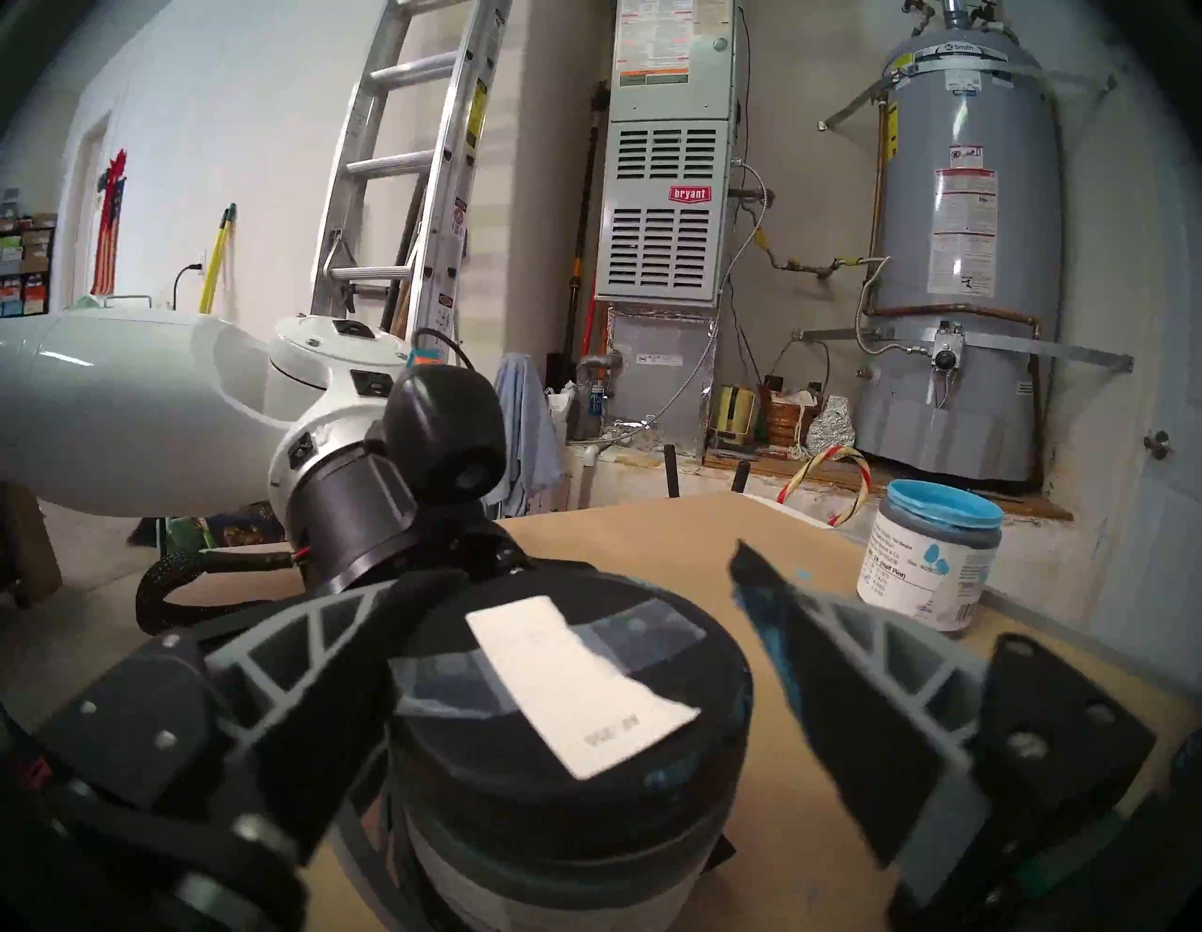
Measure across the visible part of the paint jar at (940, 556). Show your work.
Real span ≈ 6.9 cm
Opposite edges: (872, 531), (987, 573)
Span in the image = sqrt((987 - 872)^2 + (573 - 531)^2) = 122 px
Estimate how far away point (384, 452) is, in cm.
16.9
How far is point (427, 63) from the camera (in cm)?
108.1
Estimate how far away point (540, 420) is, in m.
1.17
